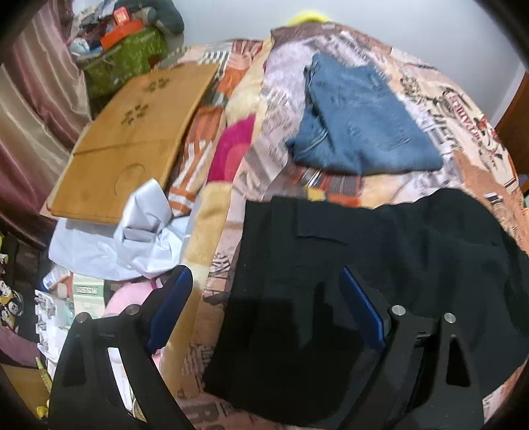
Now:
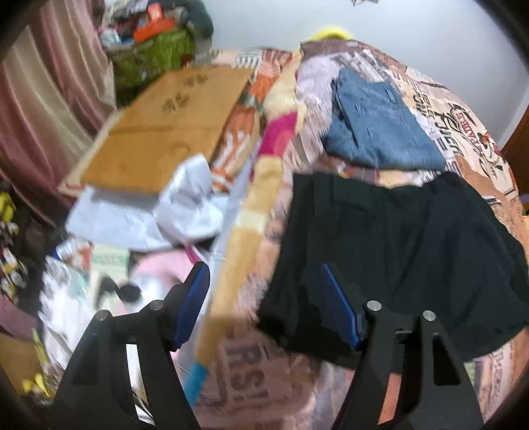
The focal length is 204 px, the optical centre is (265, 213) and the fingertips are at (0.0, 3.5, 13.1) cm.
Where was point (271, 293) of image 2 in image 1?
[220, 354]
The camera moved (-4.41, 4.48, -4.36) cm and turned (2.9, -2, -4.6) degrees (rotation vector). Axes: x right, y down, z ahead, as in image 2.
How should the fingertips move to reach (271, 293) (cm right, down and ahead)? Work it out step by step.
Match in image 1: (220, 354)
Lens distortion: too large to triangulate
Depth ≈ 15.2 cm
Right of the camera ≈ 0.5 cm
Down from the camera ≈ 6.3 cm
From the fingertips = (right, down, depth) − fingertips = (0.5, 6.3, 15.2) − (0.0, 3.5, 13.1) = (0.5, 2.8, 2.1) cm
Between the fingers? no
